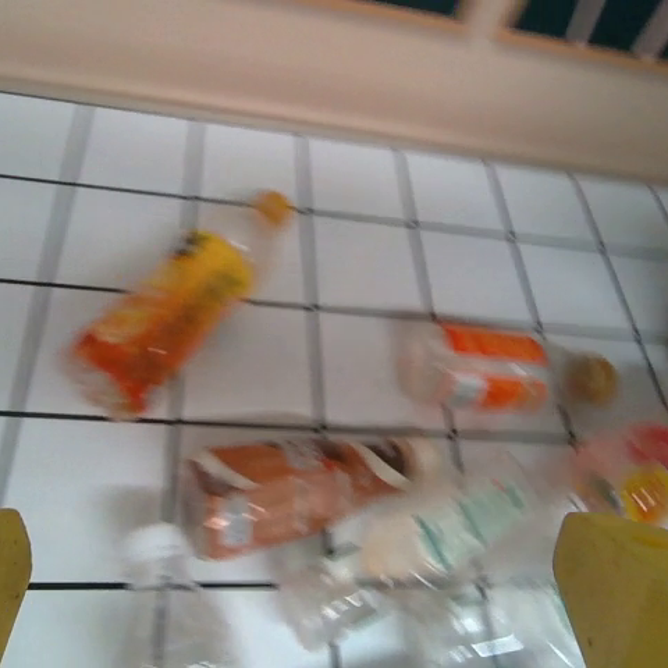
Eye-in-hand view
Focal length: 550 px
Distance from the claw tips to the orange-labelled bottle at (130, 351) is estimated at 9.6 in.
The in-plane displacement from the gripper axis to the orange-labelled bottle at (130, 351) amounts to 3.6 in to the left and 3.0 in down.
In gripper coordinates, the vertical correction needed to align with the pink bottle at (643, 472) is 6.1 in down.
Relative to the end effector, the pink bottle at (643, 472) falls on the right.
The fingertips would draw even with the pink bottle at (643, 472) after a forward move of 7.9 in.
